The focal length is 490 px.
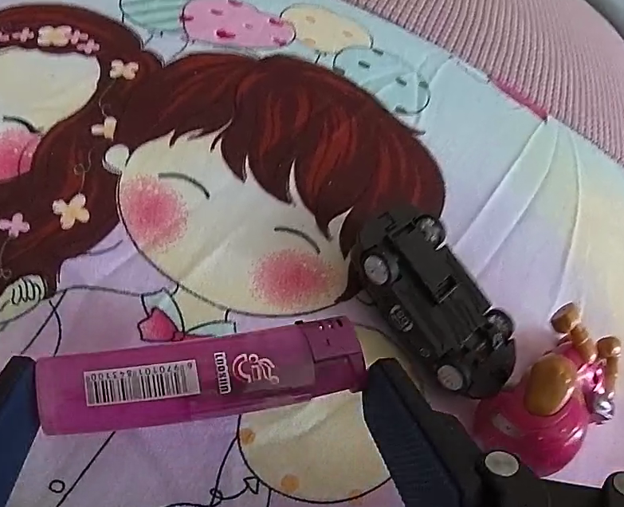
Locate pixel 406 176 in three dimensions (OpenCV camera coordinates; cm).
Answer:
(4.3, -3.4, 21.7)

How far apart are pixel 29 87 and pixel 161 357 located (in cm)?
14.7

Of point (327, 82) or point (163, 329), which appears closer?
point (163, 329)

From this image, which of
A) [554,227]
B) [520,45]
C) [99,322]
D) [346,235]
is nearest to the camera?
[99,322]

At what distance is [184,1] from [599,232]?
10.73 inches

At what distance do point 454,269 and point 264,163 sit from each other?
85 mm

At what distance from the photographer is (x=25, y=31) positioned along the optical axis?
192mm

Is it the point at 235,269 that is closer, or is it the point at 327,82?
the point at 235,269

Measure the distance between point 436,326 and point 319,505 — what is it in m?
0.07

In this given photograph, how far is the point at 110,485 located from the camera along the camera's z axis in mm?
119

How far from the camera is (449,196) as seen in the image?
0.723 ft

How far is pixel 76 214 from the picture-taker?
15.8 cm

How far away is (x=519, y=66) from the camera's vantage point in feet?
1.17

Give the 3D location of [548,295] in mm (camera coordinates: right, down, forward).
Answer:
(112, 20, 210)

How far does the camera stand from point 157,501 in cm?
12.1

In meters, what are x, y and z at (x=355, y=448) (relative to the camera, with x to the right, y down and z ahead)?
(0.016, 0.063, 0.151)

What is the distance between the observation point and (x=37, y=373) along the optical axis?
93mm

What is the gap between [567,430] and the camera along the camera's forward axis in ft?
0.46

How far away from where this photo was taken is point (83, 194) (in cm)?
16.2

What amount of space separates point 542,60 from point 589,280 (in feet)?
0.80

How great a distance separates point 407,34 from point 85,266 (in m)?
0.27

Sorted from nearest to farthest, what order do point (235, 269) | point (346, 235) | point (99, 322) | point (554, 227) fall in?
point (99, 322)
point (235, 269)
point (346, 235)
point (554, 227)

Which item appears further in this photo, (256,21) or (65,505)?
(256,21)
